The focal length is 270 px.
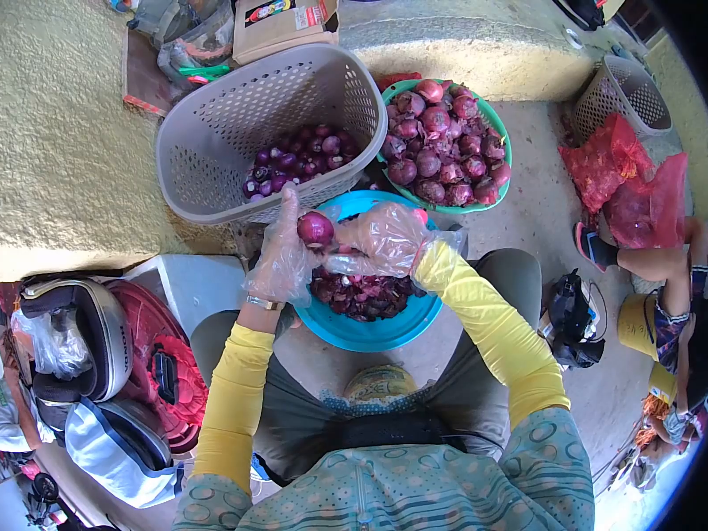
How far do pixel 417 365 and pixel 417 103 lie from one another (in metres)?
0.723

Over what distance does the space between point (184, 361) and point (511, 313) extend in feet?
1.761

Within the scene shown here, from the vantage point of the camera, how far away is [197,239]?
0.608 metres

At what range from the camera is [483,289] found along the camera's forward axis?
0.307 meters

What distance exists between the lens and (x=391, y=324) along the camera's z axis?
28.92 inches

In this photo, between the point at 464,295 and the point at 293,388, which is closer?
the point at 464,295

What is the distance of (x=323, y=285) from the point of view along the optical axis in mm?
742

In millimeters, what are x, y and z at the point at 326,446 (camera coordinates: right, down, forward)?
(-36, 305, 387)

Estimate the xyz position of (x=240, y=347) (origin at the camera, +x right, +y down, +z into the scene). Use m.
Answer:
(-0.139, 0.104, 0.309)

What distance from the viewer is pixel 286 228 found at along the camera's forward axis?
32.4cm

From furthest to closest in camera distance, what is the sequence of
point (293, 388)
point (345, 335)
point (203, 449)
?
1. point (345, 335)
2. point (293, 388)
3. point (203, 449)

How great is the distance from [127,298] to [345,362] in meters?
0.656

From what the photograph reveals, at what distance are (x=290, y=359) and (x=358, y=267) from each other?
62.7cm

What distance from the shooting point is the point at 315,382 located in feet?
2.744

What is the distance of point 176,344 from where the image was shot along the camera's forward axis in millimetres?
422

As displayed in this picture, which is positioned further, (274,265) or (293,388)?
(293,388)

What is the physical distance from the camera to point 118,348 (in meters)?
0.310

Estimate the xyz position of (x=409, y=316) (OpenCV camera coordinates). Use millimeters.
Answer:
(149, 134, 711)

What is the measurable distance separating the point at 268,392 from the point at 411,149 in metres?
0.517

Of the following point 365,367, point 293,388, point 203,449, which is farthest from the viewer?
point 365,367

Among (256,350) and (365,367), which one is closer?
(256,350)

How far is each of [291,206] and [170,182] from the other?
32.3 cm

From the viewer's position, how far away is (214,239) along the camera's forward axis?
2.287 feet
